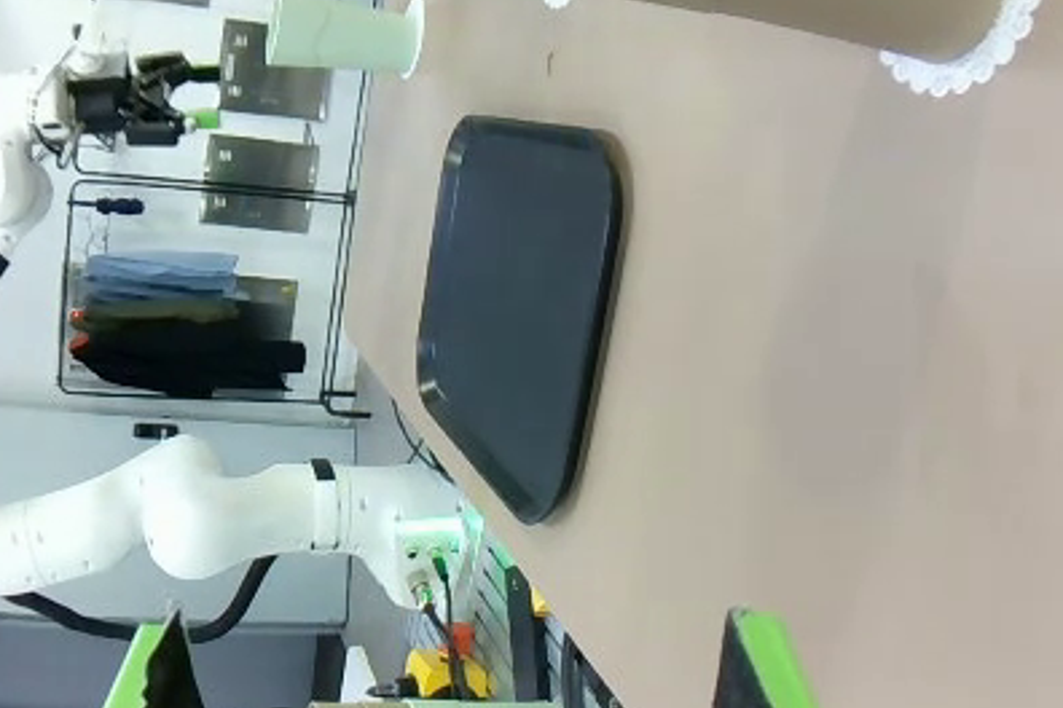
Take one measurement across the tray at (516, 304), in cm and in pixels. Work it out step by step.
Real size ≈ 26.3 cm
Edge pixels: (492, 489), (543, 125)
Apparent size = √((543 - 492)² + (489 - 125)²) = 368 px
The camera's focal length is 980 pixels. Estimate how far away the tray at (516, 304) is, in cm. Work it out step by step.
Distance from the camera = focal length · real size / apparent size = 980 · 26.3 / 368 = 70.0 cm
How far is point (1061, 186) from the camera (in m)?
0.274
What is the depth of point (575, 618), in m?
0.594
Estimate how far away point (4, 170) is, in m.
0.966
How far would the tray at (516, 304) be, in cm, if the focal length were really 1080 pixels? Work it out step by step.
Distance from the camera = focal length · real size / apparent size = 1080 · 26.3 / 368 = 77.2 cm
